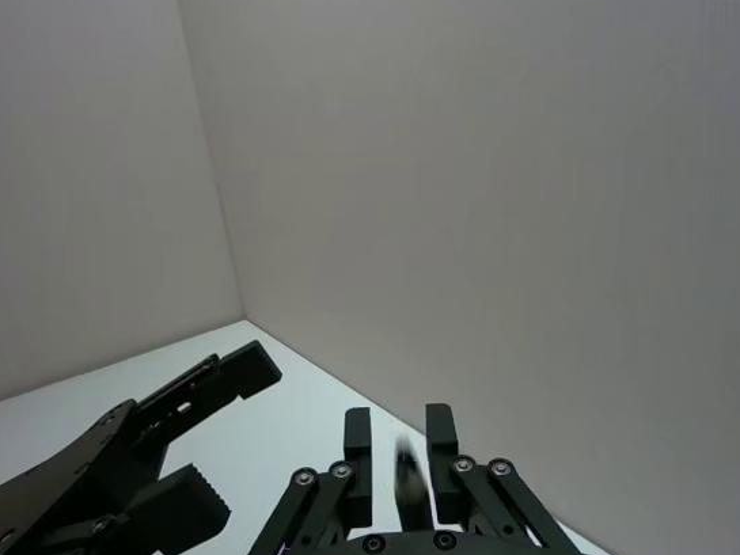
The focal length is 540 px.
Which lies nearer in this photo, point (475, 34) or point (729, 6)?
point (729, 6)

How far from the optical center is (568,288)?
0.34 meters

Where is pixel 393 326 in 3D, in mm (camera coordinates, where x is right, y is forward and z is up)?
(24, 540, -49)

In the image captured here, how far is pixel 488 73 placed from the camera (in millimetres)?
336

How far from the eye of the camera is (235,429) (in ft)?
2.04

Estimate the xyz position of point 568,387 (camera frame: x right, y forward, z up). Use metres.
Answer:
(0.138, 0.370, -0.077)

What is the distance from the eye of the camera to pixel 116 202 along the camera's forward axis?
0.80 metres

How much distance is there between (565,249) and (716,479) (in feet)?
0.51

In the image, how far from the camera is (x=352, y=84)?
1.531 feet

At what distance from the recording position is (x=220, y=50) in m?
0.68

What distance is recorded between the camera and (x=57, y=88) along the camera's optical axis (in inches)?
28.63

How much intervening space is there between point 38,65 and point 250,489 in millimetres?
615

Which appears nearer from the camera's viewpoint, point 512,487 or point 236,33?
point 512,487

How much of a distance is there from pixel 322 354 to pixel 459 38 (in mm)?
475

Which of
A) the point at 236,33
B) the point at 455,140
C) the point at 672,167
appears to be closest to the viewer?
the point at 672,167

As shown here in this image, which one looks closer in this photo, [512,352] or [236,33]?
[512,352]

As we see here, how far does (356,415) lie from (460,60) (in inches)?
10.85

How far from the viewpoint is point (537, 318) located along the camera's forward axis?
372 mm

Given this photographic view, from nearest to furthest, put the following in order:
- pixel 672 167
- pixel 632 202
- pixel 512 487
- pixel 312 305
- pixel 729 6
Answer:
pixel 512 487, pixel 729 6, pixel 672 167, pixel 632 202, pixel 312 305

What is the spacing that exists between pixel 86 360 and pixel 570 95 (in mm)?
789

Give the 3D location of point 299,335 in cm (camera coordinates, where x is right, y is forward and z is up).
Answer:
(-10.0, 76.8, -8.3)

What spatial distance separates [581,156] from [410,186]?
16.7 cm

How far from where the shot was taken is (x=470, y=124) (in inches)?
14.31
